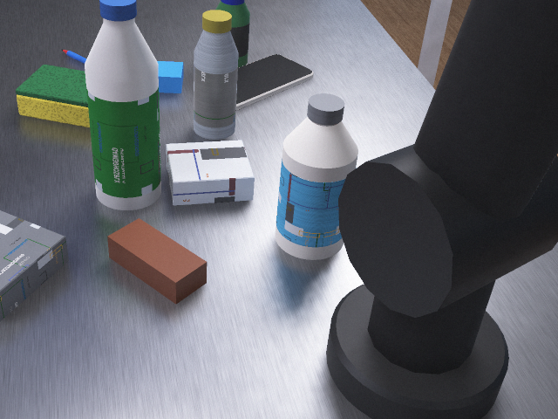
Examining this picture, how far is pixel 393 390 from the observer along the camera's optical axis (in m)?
0.514

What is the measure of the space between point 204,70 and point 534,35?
46.8cm

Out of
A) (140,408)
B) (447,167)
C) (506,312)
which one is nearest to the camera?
(447,167)

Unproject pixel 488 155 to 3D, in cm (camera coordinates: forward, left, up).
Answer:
(40.8, -11.5, 2.9)

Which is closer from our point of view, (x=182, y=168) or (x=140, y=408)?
(x=140, y=408)

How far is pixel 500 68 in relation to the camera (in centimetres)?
37.6

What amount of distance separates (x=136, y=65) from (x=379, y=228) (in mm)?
280

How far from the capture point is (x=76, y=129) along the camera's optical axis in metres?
0.818

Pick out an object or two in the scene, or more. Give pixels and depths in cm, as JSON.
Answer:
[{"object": "bottle", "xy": [124, 111], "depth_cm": 64.5}, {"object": "block", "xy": [170, 77], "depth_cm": 88.7}]

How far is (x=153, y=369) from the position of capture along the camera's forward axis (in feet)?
1.830

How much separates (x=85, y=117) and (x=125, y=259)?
24.3 cm

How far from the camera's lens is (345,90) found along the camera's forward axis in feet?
3.083

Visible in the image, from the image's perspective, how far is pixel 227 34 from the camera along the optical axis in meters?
0.766

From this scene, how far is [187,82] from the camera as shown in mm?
925

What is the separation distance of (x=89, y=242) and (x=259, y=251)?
0.503ft

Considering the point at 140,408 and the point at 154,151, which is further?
the point at 154,151

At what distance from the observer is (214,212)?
71.8cm

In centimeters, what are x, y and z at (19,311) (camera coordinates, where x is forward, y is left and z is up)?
(59.5, 20.8, -8.1)
